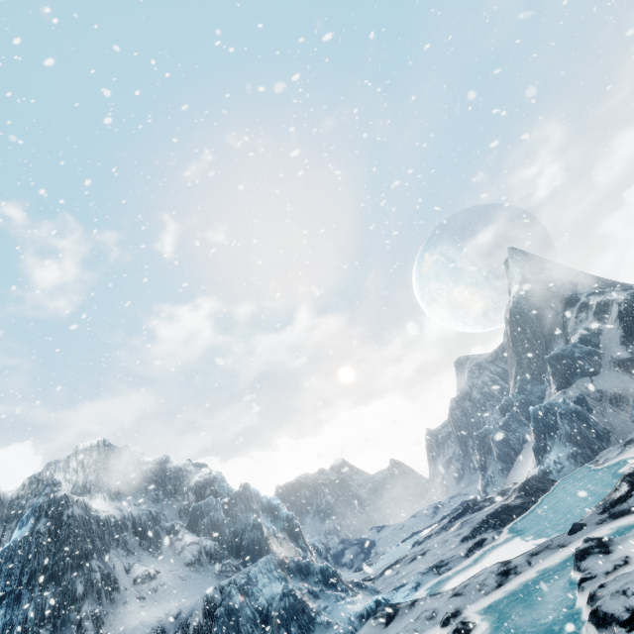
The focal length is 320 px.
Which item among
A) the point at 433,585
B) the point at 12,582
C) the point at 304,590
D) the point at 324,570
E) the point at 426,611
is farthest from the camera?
the point at 12,582

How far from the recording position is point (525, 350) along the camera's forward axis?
179ft

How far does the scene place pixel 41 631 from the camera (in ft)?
69.1

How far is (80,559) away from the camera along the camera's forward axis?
25609 millimetres

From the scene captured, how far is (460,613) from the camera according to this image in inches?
450

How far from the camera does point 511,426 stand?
4609 cm

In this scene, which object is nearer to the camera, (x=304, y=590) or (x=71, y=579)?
(x=304, y=590)

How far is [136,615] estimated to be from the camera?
22.6m

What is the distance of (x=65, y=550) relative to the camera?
25.5 metres

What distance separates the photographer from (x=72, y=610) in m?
22.4

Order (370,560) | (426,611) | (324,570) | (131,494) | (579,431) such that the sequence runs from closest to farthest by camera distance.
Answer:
(426,611) → (324,570) → (579,431) → (131,494) → (370,560)

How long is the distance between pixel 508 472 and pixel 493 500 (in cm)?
994

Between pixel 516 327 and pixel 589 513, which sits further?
pixel 516 327

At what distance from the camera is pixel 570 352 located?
3825 centimetres

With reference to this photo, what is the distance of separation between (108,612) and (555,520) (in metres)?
30.5

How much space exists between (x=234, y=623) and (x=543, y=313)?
195 feet

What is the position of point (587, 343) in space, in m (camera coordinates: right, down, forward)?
(32.77, 3.18, 38.34)

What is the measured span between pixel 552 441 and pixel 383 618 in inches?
1078

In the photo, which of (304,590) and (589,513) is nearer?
(589,513)

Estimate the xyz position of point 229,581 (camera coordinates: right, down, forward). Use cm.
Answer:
(-566, 1711, 2047)

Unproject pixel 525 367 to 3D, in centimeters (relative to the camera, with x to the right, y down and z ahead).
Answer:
(3536, 848, 5375)

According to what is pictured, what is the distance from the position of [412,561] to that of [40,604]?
91.1ft

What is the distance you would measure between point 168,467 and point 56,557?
2014 cm
